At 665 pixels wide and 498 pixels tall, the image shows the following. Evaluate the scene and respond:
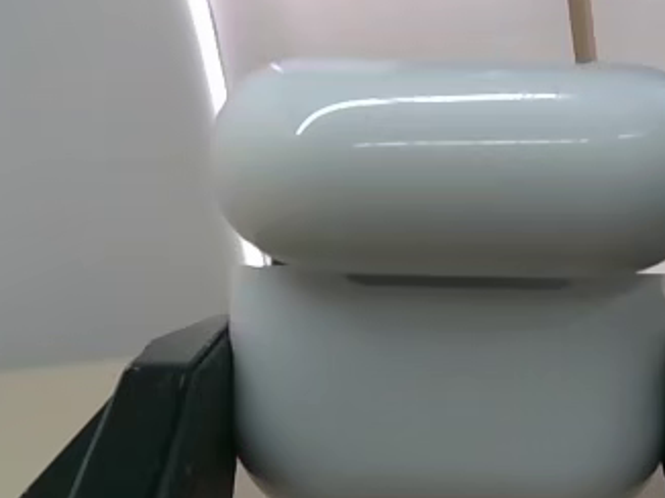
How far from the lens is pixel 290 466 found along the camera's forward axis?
87 mm

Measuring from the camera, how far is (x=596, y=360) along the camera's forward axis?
82 mm

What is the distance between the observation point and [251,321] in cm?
8.8

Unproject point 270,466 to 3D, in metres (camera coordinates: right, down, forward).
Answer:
(-0.007, 0.024, 0.088)

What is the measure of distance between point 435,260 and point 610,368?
0.023 m

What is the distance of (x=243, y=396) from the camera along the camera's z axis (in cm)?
8.9

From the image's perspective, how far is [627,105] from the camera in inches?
2.88

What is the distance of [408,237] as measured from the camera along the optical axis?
2.99 inches

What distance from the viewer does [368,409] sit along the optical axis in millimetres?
85

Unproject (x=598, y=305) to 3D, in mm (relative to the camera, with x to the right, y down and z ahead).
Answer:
(28, 6, 82)

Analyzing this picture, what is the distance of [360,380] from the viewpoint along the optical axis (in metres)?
0.085

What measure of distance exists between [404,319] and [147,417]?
2.8cm

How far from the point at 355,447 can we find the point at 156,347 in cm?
2.4

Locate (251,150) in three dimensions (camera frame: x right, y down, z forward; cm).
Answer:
(-0.7, -0.9, 7.7)

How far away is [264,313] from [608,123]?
4.0cm

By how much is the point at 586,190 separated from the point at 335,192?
0.075 feet

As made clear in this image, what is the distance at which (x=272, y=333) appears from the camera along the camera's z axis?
0.086 m

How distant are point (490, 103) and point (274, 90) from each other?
2.1cm
